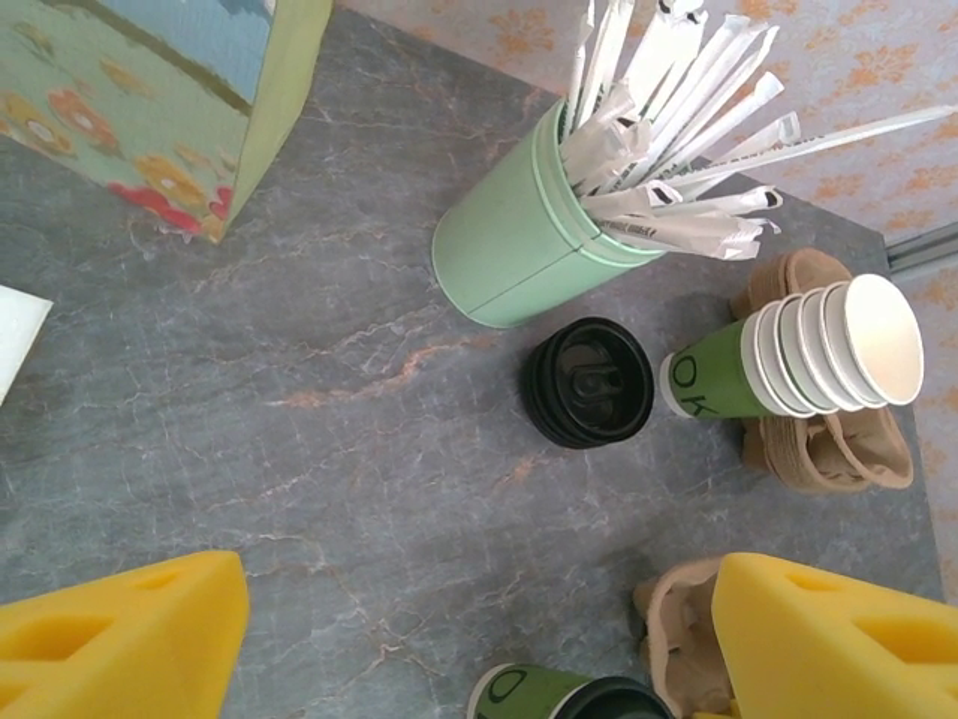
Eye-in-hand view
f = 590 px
How far must the arm move sideways so the gripper is aligned with the floral paper bag near [171, 101]?
A: left: 138 millimetres
B: right: 138 millimetres
A
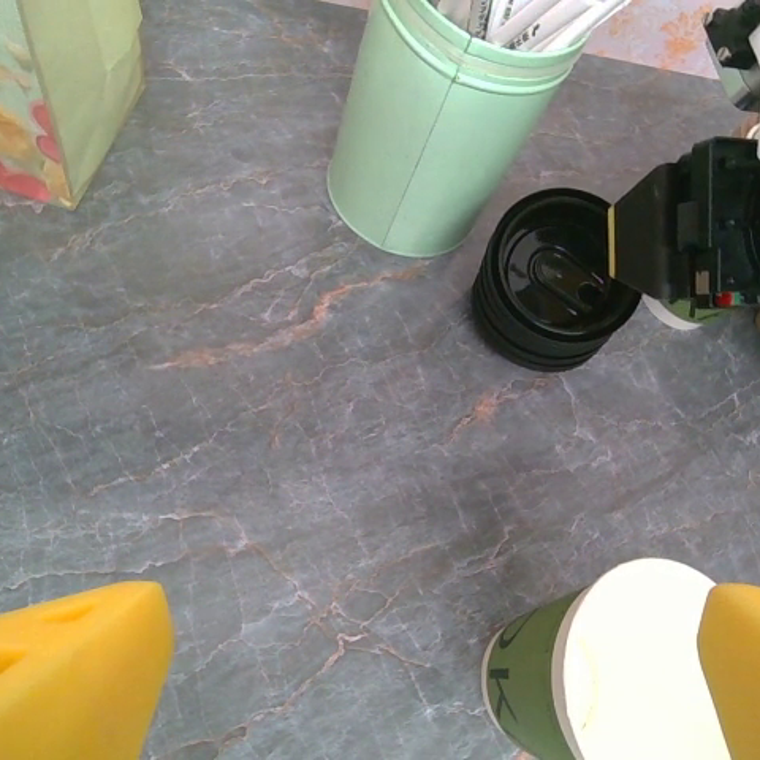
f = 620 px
How far must the arm move sideways so the gripper is aligned with the floral gift bag near [34, 79]?
A: right: 175 millimetres
B: left: 175 millimetres
B
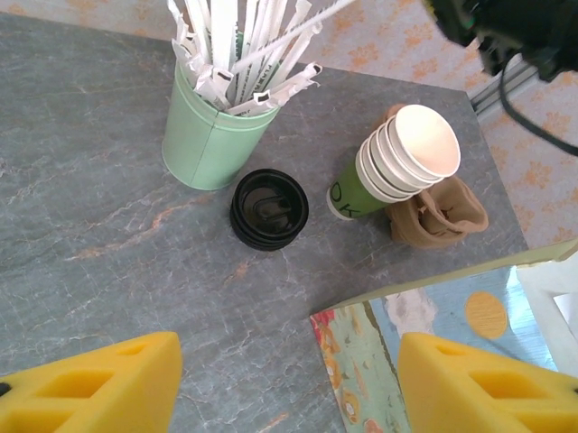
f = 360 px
How far must the arm move sideways so the gripper is aligned with the green cup near [208, 143]?
A: left: 82 millimetres
B: right: 82 millimetres
A
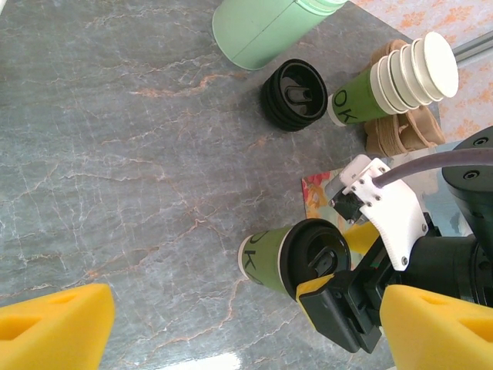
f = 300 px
How far must the arm move sideways so the gripper is aligned with the green cup near [281, 258]?
A: right: 34 millimetres
B: left: 34 millimetres
A
